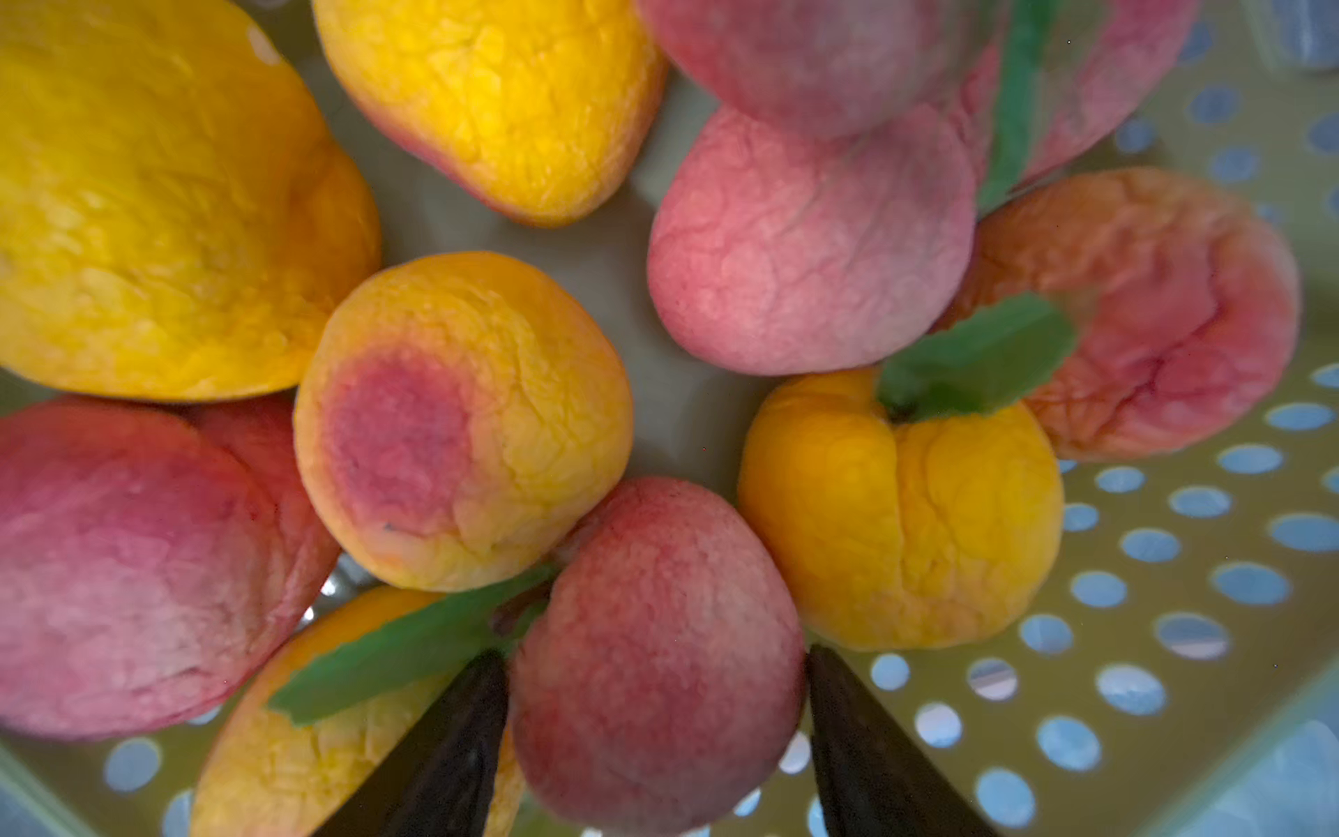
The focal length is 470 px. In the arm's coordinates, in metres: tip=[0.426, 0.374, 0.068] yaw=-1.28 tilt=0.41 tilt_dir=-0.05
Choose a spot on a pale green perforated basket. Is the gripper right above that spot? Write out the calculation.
Pale green perforated basket: at (1192, 707)
Going straight down, the gripper lands at: (658, 676)
Gap right in the image ≈ 0.085 m
Gap up in the image ≈ 0.007 m (measured parallel to the ground, though from here the point appears below the landing spot)
Image right, in the arm's axes = (cos(yaw), sin(yaw)) = (cos(-1.28), sin(-1.28)) = (0.287, -0.958)
Image up, in the arm's axes = (-sin(yaw), cos(yaw)) = (0.958, 0.287)
Move = gap right × image right + gap up × image up = 0.085 × (0.287, -0.958) + 0.007 × (0.958, 0.287) = (0.031, -0.079) m
Goal = tip + move = (0.426, 0.374) + (0.031, -0.079) = (0.457, 0.295) m
Length of the move = √(0.031² + (-0.079)²) = 0.085 m
Lined up (within 0.02 m)? 0.085 ≥ 0.02, so no
